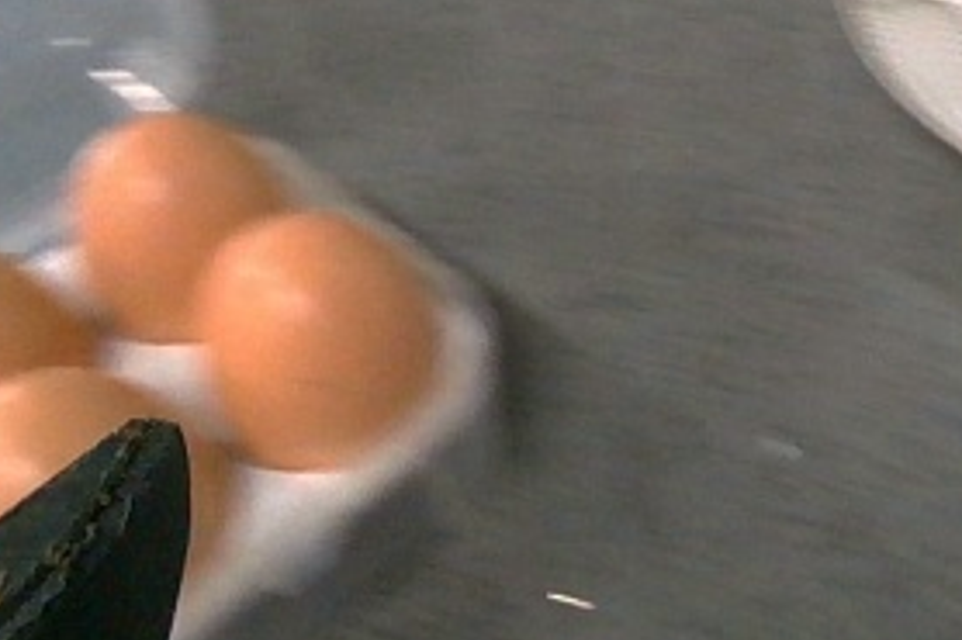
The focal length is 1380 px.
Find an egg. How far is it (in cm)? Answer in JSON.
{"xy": [316, 313], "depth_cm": 22.7}
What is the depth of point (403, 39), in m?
0.379
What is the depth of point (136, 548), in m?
0.091
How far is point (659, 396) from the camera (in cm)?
27.3
